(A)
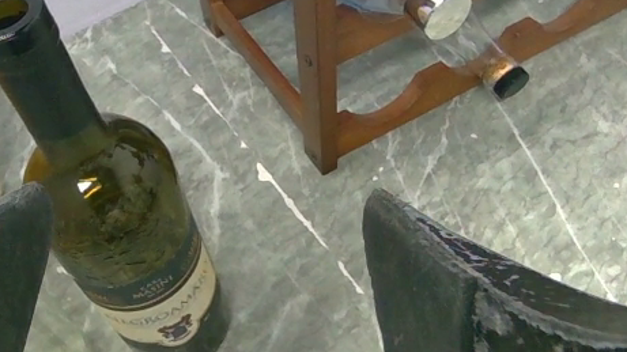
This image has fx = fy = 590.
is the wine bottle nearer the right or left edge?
left
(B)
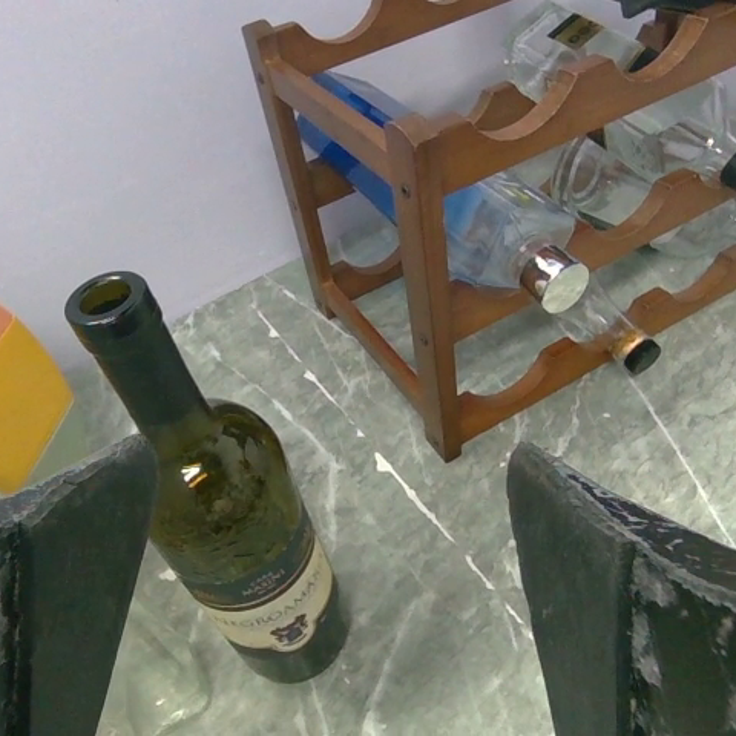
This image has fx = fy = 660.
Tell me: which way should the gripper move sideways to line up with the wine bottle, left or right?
left
